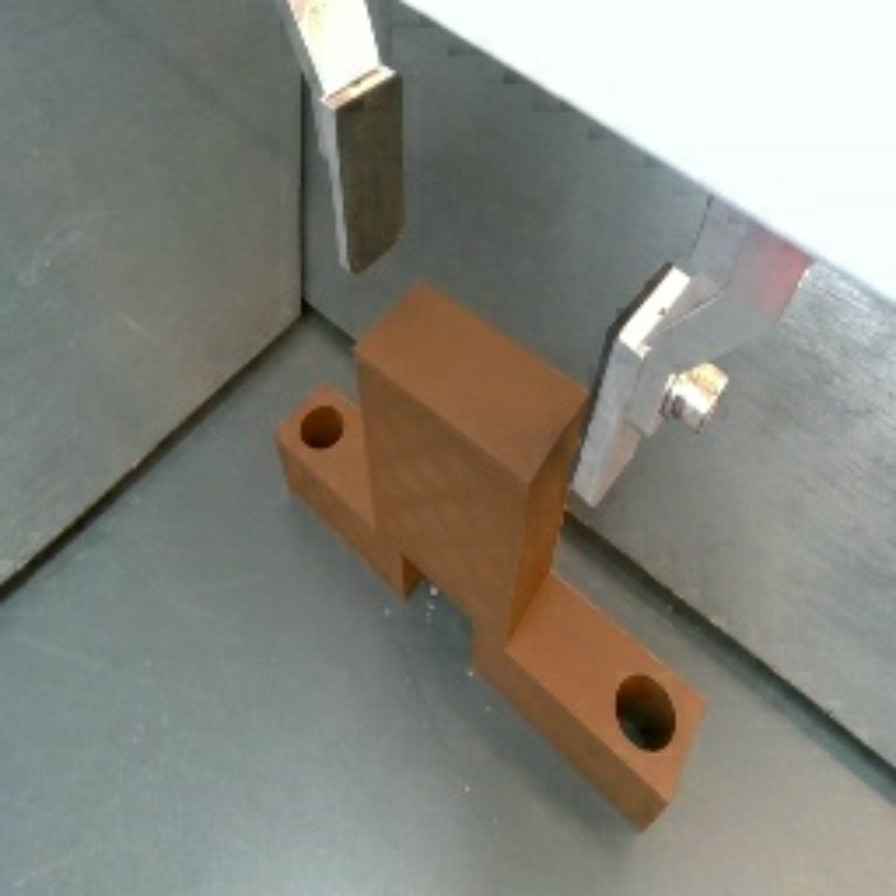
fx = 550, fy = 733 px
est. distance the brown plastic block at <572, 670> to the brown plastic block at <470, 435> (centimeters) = 8.0
